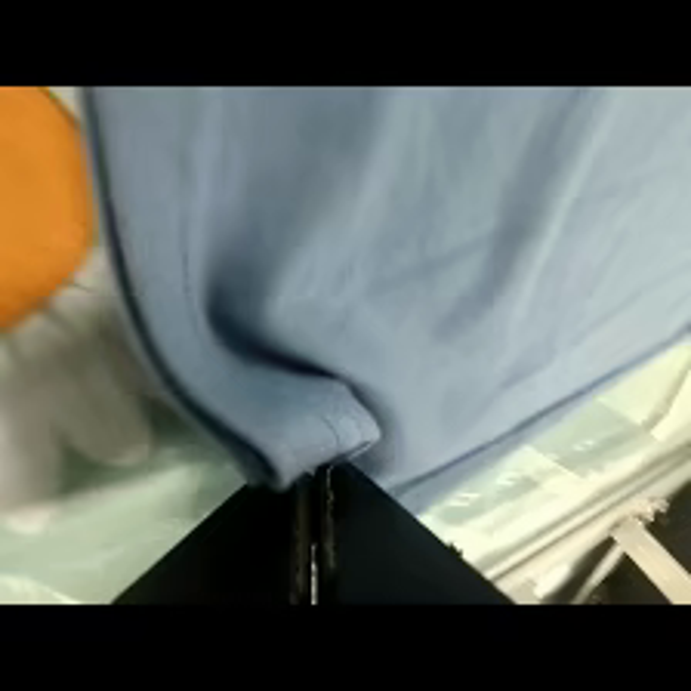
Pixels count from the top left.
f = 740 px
(1) camera to the spot at (63, 140) distance pls
I need it in mm. Use a full sentence.
Solution: The spot at (63, 140) appears at a camera distance of 100 mm.
(2) Find the depth of the spot at (63, 112). I need it in mm. Use a full sentence.
Solution: The camera is separated from the spot at (63, 112) by 97 mm.
(3) Report the point-to-point distance between the spot at (35, 106) and the spot at (63, 140). I need it in mm. Use a full sentence.
Solution: The direct distance between the spot at (35, 106) and the spot at (63, 140) works out to 6 mm.
